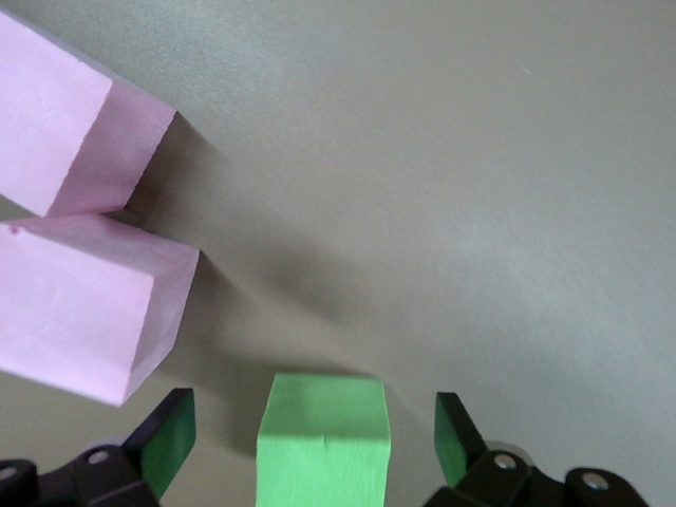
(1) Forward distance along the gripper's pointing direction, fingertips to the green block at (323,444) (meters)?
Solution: 0.010
